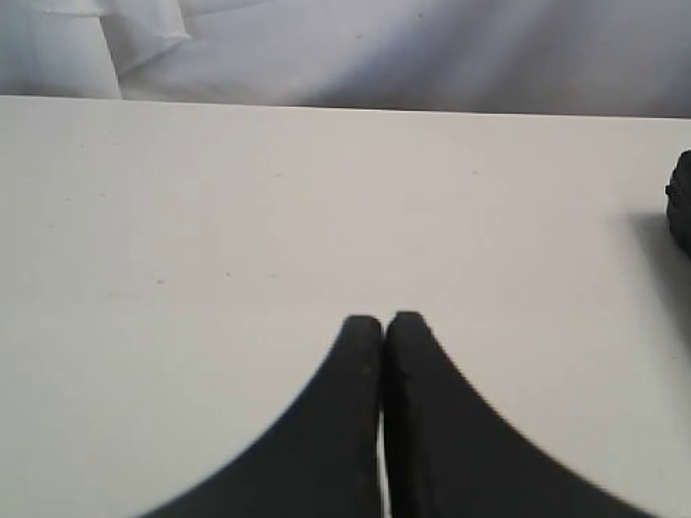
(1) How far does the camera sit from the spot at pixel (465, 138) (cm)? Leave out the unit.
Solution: 62.3
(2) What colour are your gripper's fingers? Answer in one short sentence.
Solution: They are black.
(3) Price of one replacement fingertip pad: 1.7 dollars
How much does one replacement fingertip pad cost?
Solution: One replacement fingertip pad costs 1.7 dollars.
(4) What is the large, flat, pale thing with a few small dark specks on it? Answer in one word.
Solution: Table
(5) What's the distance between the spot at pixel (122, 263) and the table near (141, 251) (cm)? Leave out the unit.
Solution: 1.7
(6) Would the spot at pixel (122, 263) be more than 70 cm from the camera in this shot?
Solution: No.
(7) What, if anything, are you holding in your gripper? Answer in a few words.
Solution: Nothing at all
